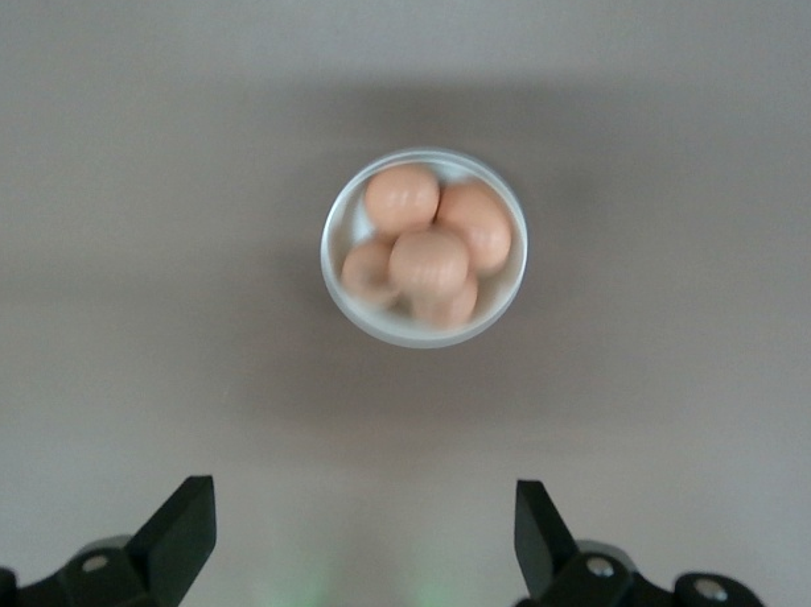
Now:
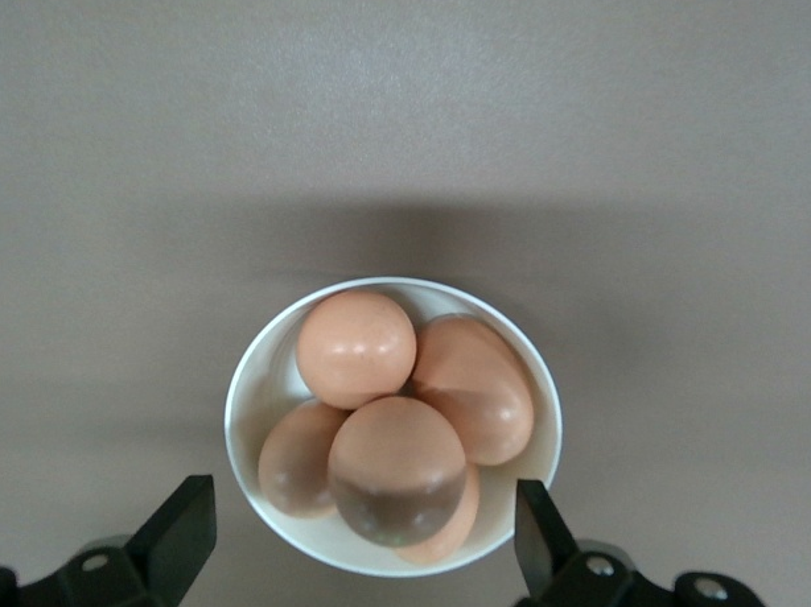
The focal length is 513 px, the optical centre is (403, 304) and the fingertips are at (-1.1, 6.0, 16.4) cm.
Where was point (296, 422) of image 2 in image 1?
[365, 246]
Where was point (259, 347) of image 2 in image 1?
[341, 199]
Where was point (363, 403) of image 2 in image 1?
[407, 231]
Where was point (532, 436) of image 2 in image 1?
[509, 253]
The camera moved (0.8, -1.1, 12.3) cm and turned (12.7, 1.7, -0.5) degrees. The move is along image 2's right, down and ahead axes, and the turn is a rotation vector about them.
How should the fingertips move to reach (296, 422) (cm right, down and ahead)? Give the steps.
Match in image 1: (365, 246)
Lens distortion: small
Corrected for the turn = (365, 246) rotated by (-12.7, -1.7, 0.5) degrees = (350, 360)
Shift in y = 360 - 422 = -62 px
Pixels from centre = 360 - 304 = 56 px
Depth = (focal length * move down - pixels from centre * move ahead) / shift = (513 * (-1.1) - 56 * 12.3) / (-62) = (-564.3 - 688.8) / (-62) = -1253.1 / (-62) = 20.2 cm
Right of the camera = (x - centre x) * depth / focal length = (296 - 403) * 20.2 / 513 = -4.2 cm
Down from the camera = (y - centre y) * depth / focal length = (422 - 304) * 20.2 / 513 = 4.6 cm
Offset = (right, down, depth) - fingertips = (-4.2, 4.6, 20.2) - (-1.1, 6.0, 16.4) = (-3.1, -1.4, 3.8) cm
Between the fingers? no
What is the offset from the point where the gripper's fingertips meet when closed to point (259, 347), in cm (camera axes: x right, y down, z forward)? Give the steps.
Match in image 1: (341, 199)
Lens distortion: small
Corrected for the turn = (341, 199) rotated by (-12.7, -1.7, 0.5) degrees = (327, 313)
Shift in x = 327 - 259 = 68 px
Pixels from centre = 327 - 403 = -76 px
Depth = (focal length * move right - pixels from centre * move ahead) / shift = (513 * 0.8 - (-76) * 12.3) / 68 = (410.4 - (-934.8)) / 68 = 1345.2 / 68 = 19.8 cm
Right of the camera = (x - centre x) * depth / focal length = (259 - 403) * 19.8 / 513 = -5.6 cm
Down from the camera = (y - centre y) * depth / focal length = (347 - 304) * 19.8 / 513 = 1.7 cm
Offset = (right, down, depth) - fingertips = (-5.6, 1.7, 19.8) - (-1.1, 6.0, 16.4) = (-4.5, -4.3, 3.4) cm
Between the fingers? no
